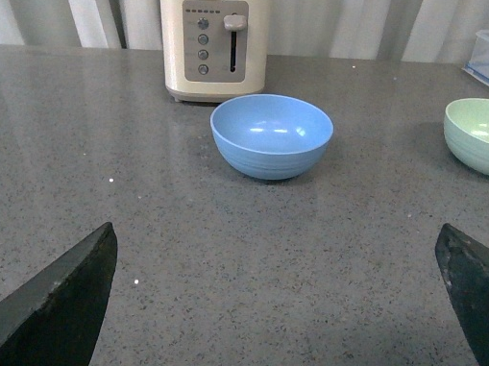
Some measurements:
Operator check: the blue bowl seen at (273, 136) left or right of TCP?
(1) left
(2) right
2
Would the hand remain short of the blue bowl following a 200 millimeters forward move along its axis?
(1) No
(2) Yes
2
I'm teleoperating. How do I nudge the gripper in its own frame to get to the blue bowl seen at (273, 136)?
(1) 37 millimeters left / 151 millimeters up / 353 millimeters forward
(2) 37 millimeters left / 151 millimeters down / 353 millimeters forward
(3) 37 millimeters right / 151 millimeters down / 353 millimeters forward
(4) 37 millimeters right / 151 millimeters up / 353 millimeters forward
3
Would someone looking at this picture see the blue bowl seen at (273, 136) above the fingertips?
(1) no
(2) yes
2
